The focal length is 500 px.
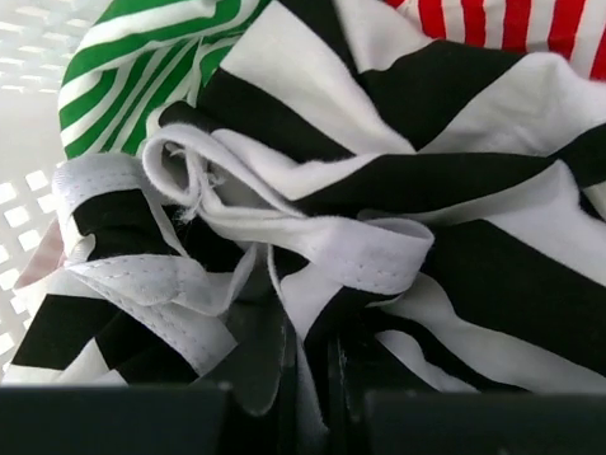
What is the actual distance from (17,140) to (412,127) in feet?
0.542

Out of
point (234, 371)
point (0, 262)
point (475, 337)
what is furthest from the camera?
point (0, 262)

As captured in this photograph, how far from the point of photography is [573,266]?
3.70 inches

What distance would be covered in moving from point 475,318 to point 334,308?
31 mm

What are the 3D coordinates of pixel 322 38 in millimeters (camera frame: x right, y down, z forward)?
(4, -41, 108)

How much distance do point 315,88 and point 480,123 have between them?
0.118ft

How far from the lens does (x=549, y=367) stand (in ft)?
0.327

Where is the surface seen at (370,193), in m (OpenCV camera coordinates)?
(0.014, -0.007, 0.099)

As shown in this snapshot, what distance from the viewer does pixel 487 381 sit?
0.105 m

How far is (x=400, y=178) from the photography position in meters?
0.097

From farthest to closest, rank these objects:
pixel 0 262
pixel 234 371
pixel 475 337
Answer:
pixel 0 262 > pixel 475 337 > pixel 234 371

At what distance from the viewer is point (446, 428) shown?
0.103 feet

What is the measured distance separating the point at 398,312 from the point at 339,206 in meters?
0.029

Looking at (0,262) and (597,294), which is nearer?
(597,294)

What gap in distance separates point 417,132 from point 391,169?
1.2 centimetres

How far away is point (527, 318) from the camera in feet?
0.321

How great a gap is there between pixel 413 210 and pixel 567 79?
0.039 m

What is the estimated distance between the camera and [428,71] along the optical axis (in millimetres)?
101

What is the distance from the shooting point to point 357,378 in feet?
0.261

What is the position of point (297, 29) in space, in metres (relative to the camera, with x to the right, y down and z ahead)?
(-0.001, -0.043, 0.109)

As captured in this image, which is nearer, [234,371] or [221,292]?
[234,371]

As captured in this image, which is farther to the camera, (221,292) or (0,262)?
(0,262)

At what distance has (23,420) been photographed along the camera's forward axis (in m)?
0.033
